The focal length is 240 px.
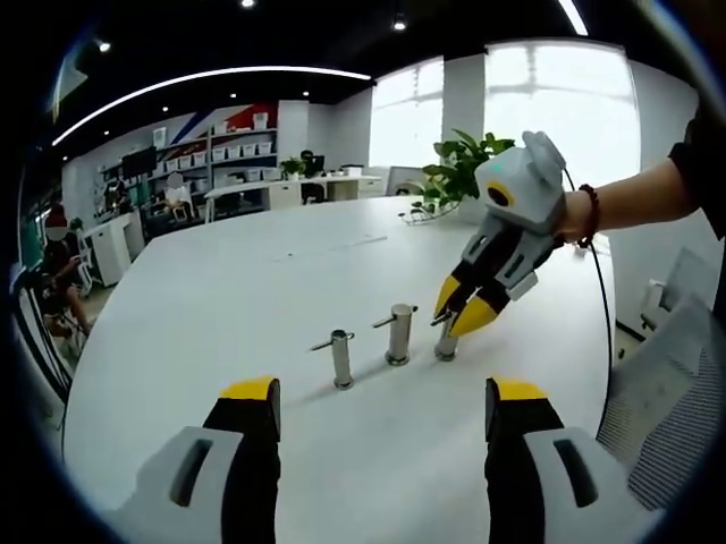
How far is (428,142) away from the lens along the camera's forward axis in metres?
3.10

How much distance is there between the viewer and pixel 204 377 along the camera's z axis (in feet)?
0.63

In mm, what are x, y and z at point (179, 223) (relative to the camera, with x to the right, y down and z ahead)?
(-3382, -893, 3011)

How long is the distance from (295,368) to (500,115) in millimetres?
3038

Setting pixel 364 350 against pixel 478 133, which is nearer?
pixel 364 350

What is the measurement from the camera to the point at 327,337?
0.28 m

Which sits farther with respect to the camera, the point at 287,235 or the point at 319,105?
the point at 319,105

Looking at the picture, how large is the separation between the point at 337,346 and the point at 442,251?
0.44 metres

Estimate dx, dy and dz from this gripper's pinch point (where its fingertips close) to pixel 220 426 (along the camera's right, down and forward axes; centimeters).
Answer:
(-5.6, -0.8, -6.0)

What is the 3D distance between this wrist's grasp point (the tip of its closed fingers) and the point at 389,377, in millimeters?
119

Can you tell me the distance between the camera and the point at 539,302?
1.185 feet

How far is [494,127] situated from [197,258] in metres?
2.97

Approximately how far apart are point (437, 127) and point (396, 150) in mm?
954

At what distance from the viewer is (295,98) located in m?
4.28

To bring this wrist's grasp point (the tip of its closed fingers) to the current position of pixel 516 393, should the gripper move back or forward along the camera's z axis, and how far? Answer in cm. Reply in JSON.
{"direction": "back", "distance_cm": 3.3}

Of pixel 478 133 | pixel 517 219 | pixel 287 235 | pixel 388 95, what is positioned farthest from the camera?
pixel 388 95

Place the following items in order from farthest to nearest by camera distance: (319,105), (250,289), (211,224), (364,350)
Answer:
(319,105), (211,224), (250,289), (364,350)

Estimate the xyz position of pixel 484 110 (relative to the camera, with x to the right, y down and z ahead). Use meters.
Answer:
(1.255, -1.927, 2.096)

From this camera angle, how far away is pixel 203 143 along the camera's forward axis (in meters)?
3.46

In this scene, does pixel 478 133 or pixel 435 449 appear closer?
pixel 435 449

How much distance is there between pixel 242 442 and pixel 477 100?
322.9cm

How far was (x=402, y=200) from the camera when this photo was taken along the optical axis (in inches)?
51.94

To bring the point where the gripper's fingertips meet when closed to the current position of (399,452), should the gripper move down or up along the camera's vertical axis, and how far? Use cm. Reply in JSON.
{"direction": "down", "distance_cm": 8.1}

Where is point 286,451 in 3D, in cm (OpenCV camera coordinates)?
(-7.2, 14.0, 14.3)

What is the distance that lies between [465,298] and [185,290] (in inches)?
18.23

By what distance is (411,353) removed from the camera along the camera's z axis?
0.26m

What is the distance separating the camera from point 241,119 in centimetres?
383.7
